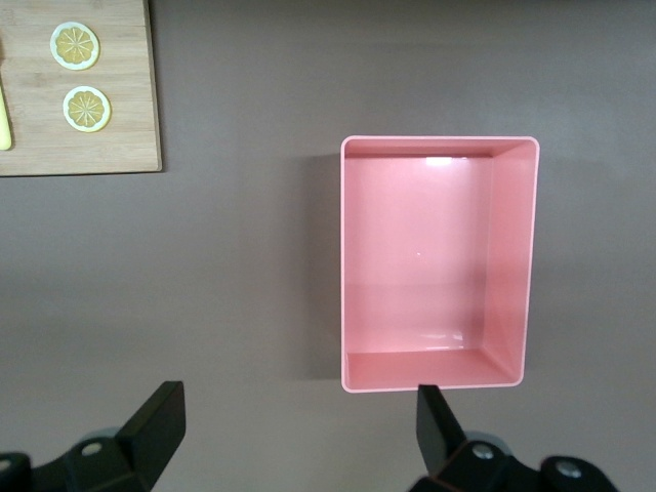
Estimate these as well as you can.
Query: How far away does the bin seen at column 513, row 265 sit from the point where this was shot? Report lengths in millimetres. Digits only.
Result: 537
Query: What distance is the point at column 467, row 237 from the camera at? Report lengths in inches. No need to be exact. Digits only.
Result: 23
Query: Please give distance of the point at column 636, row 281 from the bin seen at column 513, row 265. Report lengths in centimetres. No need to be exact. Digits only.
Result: 24
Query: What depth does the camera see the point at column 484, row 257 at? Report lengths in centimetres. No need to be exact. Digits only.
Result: 60
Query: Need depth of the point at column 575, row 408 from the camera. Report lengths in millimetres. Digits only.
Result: 640
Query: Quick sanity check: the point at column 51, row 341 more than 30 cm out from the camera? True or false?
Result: true
